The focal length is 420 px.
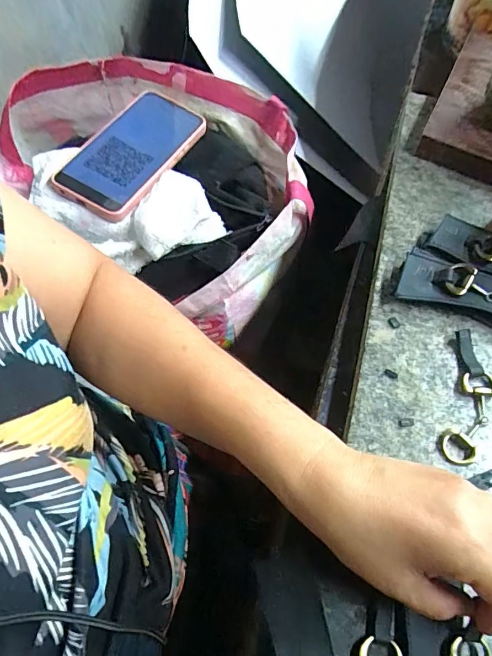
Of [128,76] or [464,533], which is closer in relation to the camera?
[464,533]

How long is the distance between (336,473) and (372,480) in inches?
0.72

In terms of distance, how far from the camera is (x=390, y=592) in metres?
0.194

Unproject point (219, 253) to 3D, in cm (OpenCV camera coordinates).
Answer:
(-2.4, -6.7, 41.9)

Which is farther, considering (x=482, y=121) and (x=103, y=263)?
(x=482, y=121)

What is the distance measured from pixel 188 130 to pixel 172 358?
31.4cm

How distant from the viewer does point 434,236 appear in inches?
13.35

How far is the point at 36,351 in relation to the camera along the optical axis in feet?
0.718

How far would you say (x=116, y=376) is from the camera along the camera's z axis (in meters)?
0.283

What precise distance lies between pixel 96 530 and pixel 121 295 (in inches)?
6.03

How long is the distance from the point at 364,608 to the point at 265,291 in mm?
335

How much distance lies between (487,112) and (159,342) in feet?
1.108

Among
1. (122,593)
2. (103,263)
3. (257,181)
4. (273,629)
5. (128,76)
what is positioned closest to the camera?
(273,629)

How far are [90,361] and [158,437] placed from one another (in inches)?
4.05

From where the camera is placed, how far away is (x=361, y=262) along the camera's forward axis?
364mm

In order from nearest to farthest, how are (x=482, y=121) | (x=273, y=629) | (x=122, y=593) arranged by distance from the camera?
(x=273, y=629) → (x=122, y=593) → (x=482, y=121)

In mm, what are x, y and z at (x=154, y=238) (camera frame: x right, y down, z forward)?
(-81, -76, 402)

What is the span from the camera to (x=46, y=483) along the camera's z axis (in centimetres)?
19.9

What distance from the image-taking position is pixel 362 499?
0.648ft

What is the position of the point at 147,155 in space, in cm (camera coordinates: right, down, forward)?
(-9.8, -16.9, 46.3)

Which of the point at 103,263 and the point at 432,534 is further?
the point at 103,263

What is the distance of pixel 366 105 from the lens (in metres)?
1.020

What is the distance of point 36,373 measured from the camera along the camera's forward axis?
212 mm
